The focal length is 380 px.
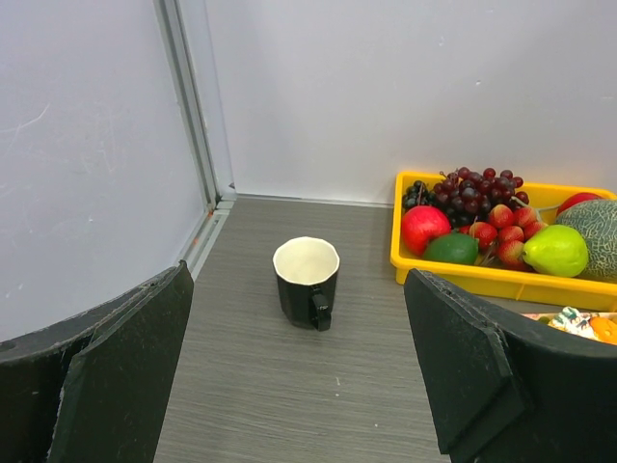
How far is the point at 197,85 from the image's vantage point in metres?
0.655

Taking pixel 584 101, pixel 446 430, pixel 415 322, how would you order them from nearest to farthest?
pixel 446 430
pixel 415 322
pixel 584 101

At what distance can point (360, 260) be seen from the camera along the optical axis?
62.3 cm

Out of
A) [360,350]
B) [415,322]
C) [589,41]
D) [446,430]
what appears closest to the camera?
[446,430]

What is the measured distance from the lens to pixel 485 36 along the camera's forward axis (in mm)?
553

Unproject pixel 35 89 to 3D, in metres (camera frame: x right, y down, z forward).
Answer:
(-0.277, -0.146, 0.378)

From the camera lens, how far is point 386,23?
563mm

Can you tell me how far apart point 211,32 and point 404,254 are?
47.5cm

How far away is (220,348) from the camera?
19.78 inches

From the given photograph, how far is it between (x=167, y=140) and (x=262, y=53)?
21.2 centimetres

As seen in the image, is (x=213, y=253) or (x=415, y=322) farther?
(x=213, y=253)

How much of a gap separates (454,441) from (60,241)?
458 mm

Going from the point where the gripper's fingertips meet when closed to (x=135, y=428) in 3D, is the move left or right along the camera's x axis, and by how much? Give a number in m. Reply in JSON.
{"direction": "left", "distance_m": 0.042}

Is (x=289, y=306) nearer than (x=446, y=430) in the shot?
No

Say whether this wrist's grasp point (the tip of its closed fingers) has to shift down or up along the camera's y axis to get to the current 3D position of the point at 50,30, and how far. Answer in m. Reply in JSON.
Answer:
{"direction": "up", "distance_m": 0.229}

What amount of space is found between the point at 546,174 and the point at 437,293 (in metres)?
0.686

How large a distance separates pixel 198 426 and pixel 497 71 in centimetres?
64.7

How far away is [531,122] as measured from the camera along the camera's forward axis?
620mm

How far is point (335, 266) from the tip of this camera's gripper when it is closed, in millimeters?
328

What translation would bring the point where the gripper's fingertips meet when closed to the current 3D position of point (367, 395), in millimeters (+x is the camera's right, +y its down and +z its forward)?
(73, 175, 300)

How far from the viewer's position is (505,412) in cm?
7.9

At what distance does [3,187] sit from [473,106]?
2.103 feet

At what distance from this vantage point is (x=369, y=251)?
25.23 inches

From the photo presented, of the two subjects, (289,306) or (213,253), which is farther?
(213,253)

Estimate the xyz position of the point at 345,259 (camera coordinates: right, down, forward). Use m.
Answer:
(0.059, 0.043, 0.626)

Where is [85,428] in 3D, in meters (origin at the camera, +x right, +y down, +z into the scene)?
(-0.045, 0.039, 0.076)

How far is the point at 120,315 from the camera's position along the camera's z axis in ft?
0.307
